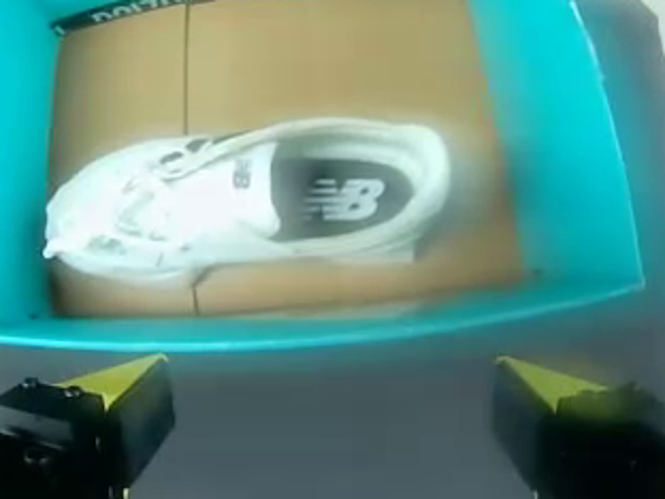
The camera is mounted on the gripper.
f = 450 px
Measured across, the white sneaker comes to 7.0 centimetres.
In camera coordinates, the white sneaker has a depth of 25.0 centimetres.
